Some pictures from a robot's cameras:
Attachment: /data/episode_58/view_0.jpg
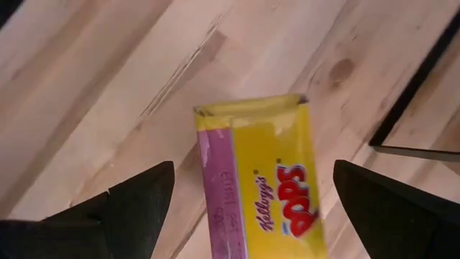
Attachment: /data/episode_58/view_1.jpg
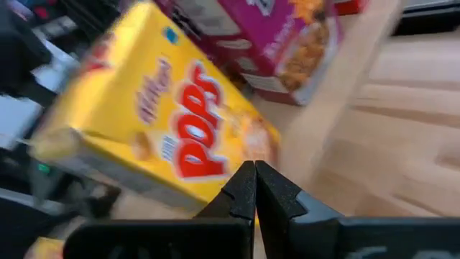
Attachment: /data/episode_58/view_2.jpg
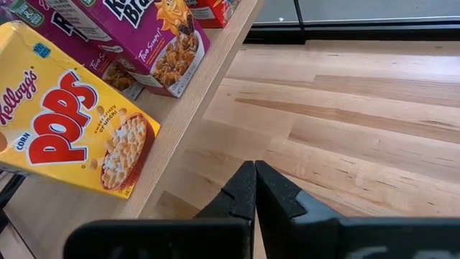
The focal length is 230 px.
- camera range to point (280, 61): 0.400 m
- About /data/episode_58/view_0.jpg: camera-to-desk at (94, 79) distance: 0.195 m
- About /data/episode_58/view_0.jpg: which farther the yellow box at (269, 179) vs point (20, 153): point (20, 153)
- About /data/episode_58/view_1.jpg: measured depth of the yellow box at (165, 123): 0.102 m
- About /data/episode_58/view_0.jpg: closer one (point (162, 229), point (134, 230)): point (134, 230)
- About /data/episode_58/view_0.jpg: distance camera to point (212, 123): 0.078 m
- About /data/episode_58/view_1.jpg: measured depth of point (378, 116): 0.291 m
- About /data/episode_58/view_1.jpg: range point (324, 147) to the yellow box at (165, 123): 0.105 m
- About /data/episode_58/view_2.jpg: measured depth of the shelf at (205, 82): 0.225 m
